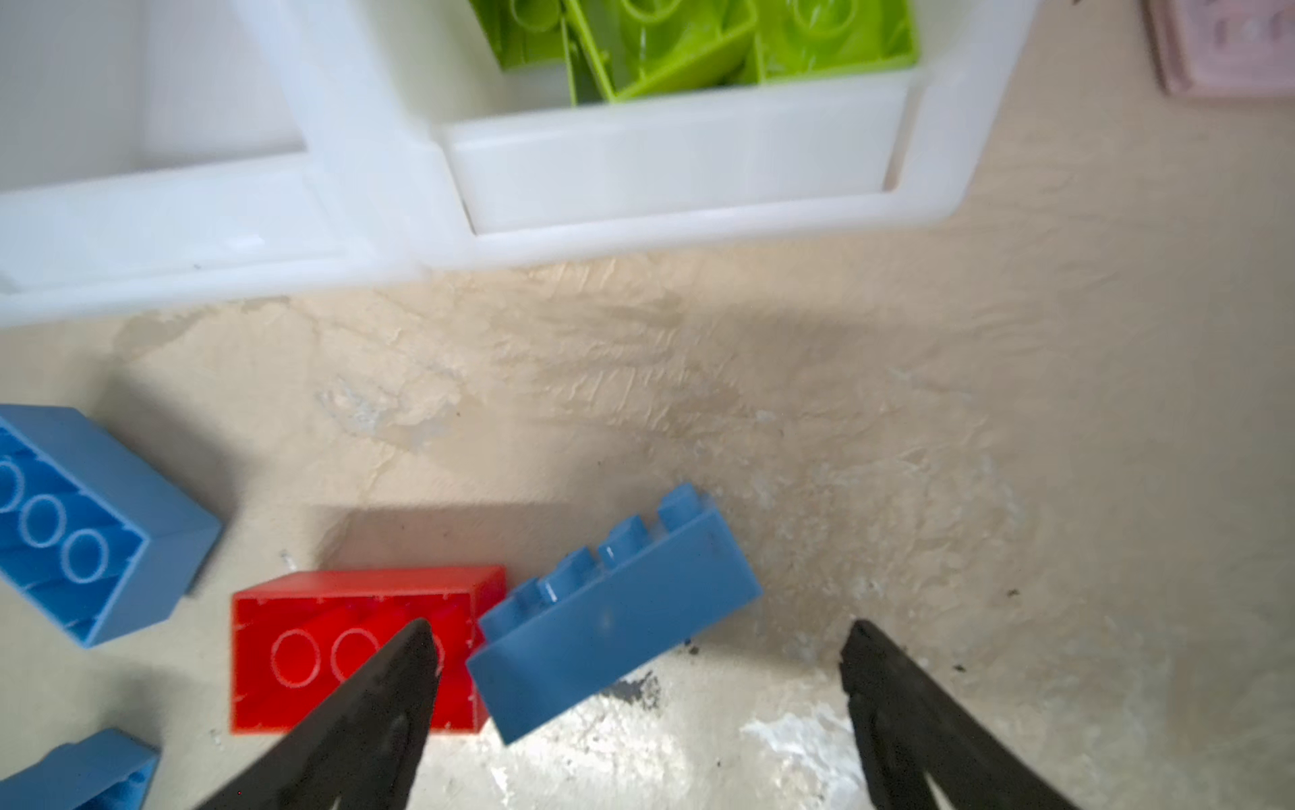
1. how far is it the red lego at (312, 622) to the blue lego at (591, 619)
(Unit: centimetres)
7.4
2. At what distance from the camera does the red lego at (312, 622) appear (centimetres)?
11.3
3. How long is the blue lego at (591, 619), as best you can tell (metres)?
0.063
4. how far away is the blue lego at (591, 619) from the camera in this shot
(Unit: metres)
0.097
